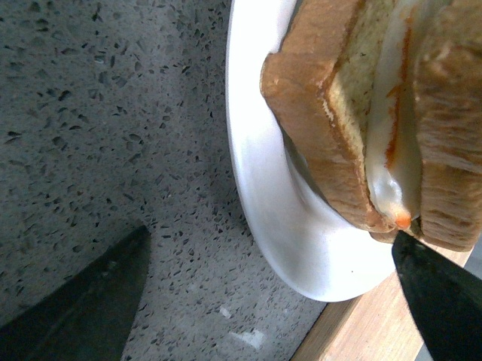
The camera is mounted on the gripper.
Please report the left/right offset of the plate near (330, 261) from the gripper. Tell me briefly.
For the plate near (330, 261): 2.9 cm to the right.

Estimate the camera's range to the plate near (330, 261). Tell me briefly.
Depth: 13.1 cm.

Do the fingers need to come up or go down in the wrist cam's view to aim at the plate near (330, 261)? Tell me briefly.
Down in the wrist-cam view.

